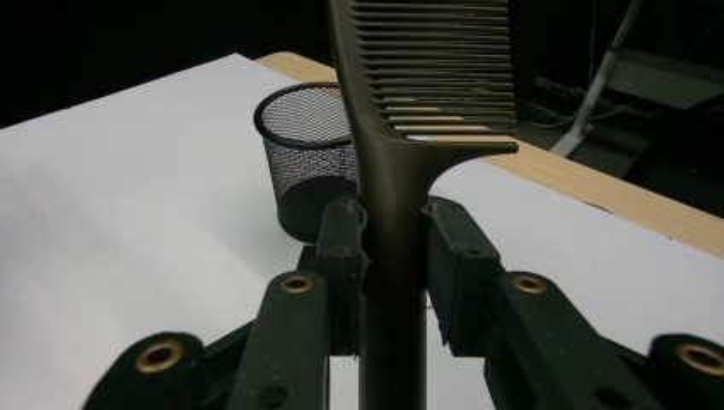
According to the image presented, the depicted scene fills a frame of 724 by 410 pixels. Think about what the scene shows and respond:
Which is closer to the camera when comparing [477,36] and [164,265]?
[477,36]

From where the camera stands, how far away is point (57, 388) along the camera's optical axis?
0.718ft

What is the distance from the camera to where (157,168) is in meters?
0.374

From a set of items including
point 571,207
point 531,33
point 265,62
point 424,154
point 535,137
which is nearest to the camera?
point 424,154

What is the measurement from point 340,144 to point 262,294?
12.2 centimetres

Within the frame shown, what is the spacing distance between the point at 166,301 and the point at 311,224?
11.6 centimetres

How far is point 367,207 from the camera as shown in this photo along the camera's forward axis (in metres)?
0.085

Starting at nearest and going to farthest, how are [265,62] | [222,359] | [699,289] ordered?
1. [222,359]
2. [699,289]
3. [265,62]

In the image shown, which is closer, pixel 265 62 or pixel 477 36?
pixel 477 36

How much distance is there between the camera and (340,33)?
0.086m

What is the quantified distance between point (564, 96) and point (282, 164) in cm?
184.7

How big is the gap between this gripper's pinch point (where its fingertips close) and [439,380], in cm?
15.4

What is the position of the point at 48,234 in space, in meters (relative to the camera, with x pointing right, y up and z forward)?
(-0.261, -0.026, 0.308)

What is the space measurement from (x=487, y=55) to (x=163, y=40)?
1.089m

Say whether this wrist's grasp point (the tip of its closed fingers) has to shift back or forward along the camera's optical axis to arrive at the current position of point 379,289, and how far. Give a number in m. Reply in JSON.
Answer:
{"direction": "back", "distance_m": 0.028}

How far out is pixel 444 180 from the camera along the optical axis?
14.13 inches

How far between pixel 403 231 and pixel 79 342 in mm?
262

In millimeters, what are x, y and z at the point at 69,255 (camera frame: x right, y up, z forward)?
(-232, -41, 292)

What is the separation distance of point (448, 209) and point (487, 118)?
24mm

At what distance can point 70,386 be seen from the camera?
0.220m

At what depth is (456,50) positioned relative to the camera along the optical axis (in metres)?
0.088

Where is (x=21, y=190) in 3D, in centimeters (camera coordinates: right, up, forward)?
(-32.1, 1.3, 34.8)

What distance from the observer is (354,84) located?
0.085 metres

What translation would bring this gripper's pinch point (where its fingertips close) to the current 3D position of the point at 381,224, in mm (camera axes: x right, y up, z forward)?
(-4, 2, -29)

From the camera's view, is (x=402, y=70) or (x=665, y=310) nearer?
(x=402, y=70)

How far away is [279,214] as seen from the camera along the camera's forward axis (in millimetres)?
311

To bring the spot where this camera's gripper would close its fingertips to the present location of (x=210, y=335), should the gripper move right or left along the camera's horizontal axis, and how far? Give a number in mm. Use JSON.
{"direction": "left", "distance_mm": 108}
